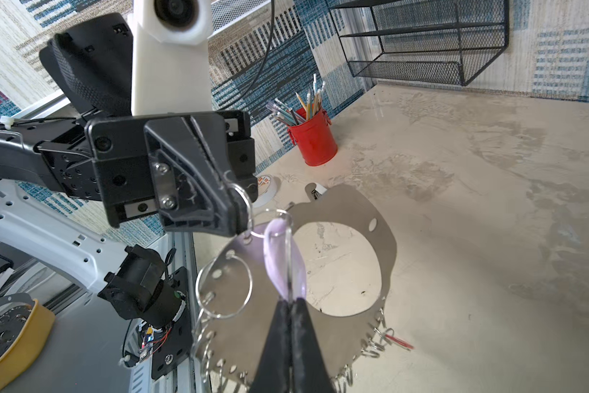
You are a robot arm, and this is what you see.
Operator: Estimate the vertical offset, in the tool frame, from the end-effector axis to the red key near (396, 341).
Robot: 201 mm down.
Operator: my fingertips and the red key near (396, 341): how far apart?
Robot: Roughly 260 mm.
